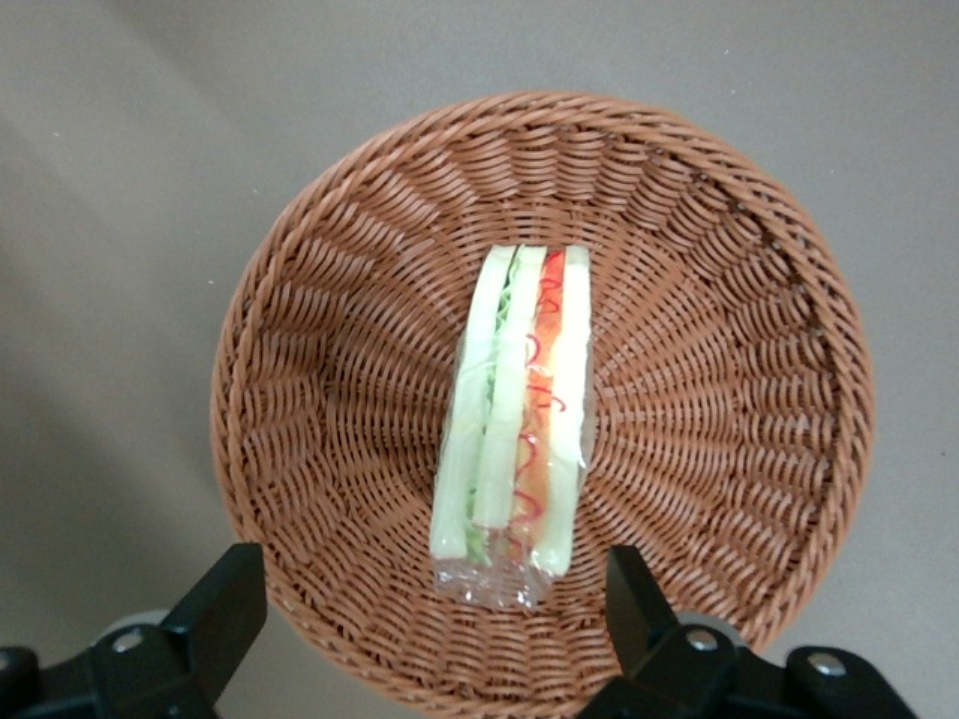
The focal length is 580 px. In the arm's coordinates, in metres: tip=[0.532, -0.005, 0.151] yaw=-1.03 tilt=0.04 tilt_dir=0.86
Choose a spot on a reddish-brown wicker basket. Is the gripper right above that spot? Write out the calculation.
Reddish-brown wicker basket: at (298, 390)
Where the gripper would land: (447, 516)
Offset right in the image ≈ -0.081 m
Offset up in the image ≈ 0.026 m
Image right, in the arm's axes = (cos(yaw), sin(yaw)) = (cos(-1.03), sin(-1.03)) = (0.515, -0.857)
Image up, in the arm's axes = (-sin(yaw), cos(yaw)) = (0.857, 0.515)
Move = offset right · image right + offset up · image up = -0.081 · (0.515, -0.857) + 0.026 · (0.857, 0.515) = (-0.019, 0.083) m
Target = tip + move = (0.532, -0.005) + (-0.019, 0.083) = (0.513, 0.078) m
Distance to move = √((-0.019)² + 0.083²) = 0.085 m
Lined up (within 0.02 m)? 0.085 ≥ 0.02, so no
